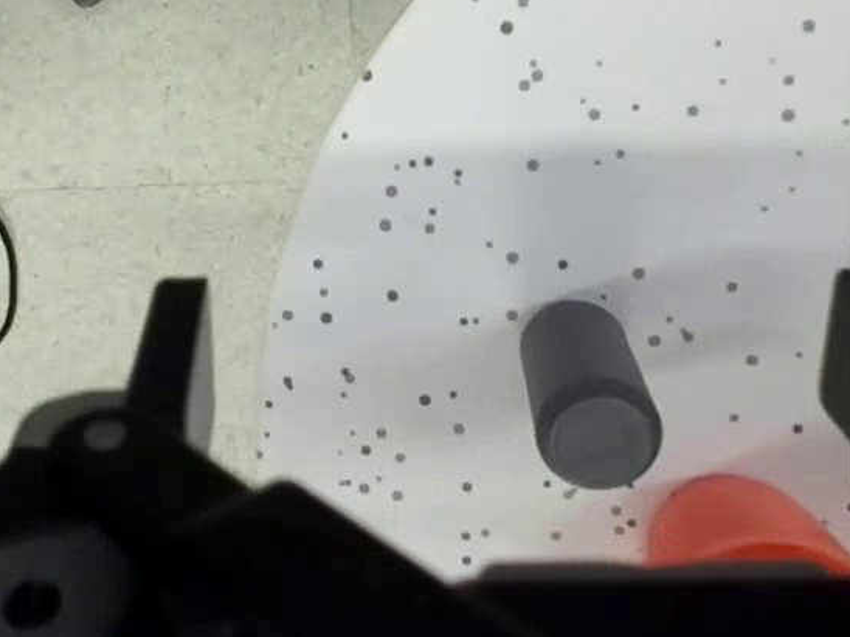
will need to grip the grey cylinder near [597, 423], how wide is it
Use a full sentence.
The physical width of the grey cylinder near [597, 423] comes out to 25 mm.
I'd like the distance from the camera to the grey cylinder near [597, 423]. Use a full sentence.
In camera coordinates, the grey cylinder near [597, 423] has a depth of 252 mm.
